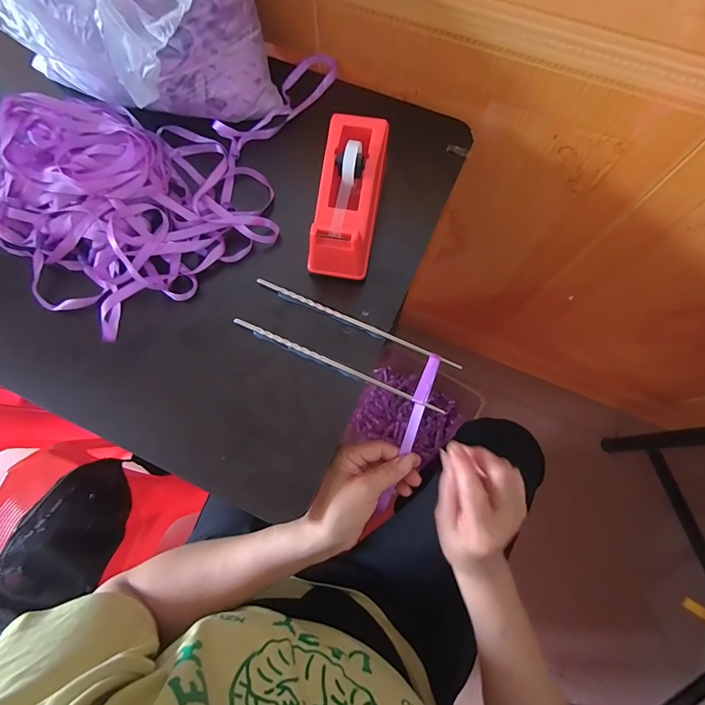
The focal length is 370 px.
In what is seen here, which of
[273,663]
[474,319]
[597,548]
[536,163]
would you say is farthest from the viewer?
[597,548]

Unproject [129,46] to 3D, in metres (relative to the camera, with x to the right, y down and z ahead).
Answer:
(-0.197, -0.270, 0.330)

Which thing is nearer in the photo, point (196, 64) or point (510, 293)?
point (196, 64)

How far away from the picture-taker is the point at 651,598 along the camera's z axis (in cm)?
97.1

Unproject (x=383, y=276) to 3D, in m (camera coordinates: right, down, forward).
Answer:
(0.033, -0.080, 0.396)

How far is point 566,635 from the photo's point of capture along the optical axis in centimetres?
106.1

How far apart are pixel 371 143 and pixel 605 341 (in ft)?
2.416

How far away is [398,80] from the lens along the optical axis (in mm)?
478

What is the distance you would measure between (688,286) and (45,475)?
1.110 meters

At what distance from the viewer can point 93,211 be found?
0.367 m

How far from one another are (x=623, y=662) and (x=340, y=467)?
3.808 feet

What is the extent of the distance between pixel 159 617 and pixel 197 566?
0.046 metres

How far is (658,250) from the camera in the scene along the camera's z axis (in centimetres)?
54.9

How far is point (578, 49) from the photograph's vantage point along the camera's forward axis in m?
0.375

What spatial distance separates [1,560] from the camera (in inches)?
20.03

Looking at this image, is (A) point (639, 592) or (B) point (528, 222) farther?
(A) point (639, 592)

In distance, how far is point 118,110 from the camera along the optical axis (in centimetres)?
46.3

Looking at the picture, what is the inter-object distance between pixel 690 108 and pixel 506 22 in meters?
0.207

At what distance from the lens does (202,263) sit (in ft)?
1.297

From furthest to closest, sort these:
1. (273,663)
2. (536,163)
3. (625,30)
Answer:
(536,163)
(625,30)
(273,663)

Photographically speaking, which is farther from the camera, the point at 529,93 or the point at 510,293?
the point at 510,293

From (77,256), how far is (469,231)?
1.934ft

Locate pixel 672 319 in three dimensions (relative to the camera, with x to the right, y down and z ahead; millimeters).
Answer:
(560, -58, 655)
